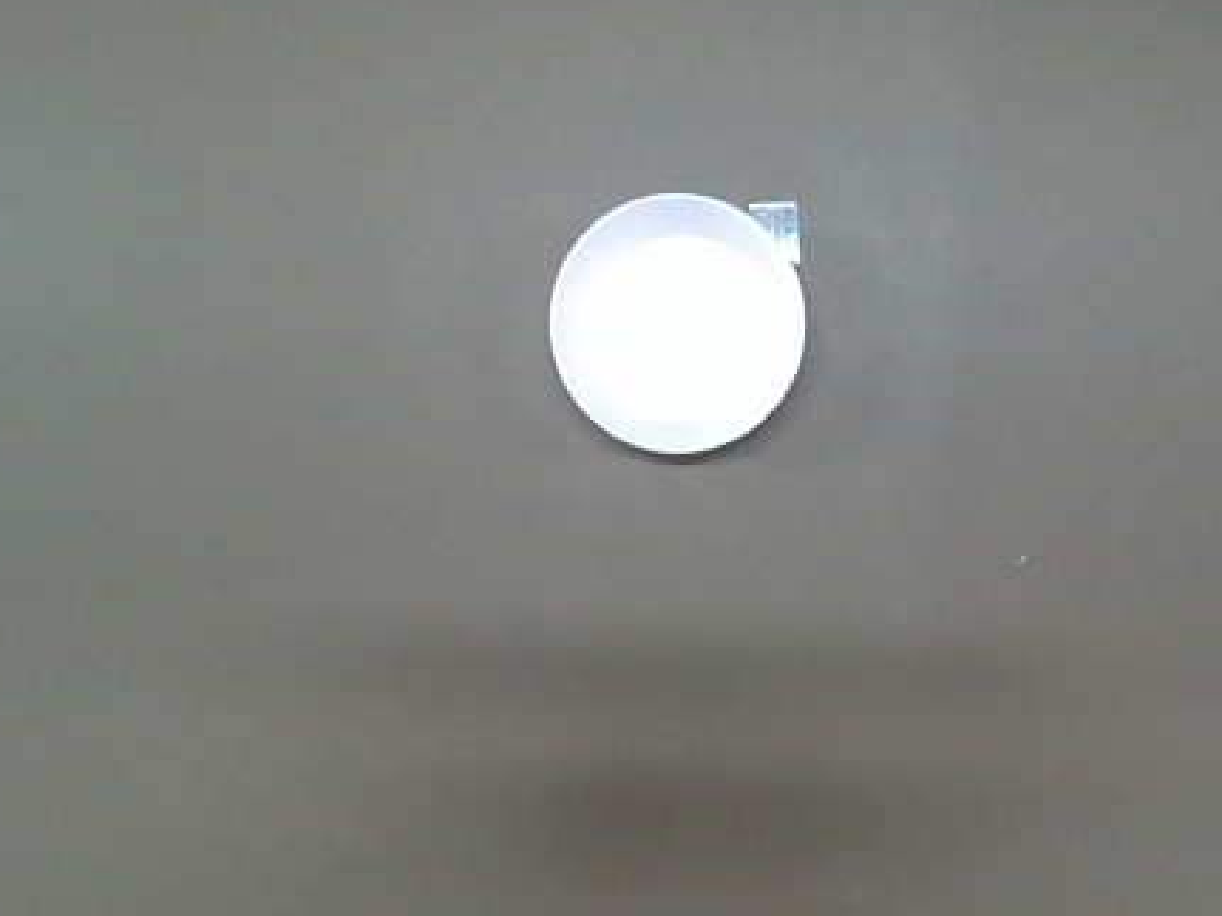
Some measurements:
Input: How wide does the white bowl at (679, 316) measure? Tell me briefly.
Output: Width-wise, the white bowl at (679, 316) comes in at 12.3 cm.
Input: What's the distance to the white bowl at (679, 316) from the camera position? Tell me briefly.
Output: In this image, the depth of the white bowl at (679, 316) is roughly 54.5 cm.
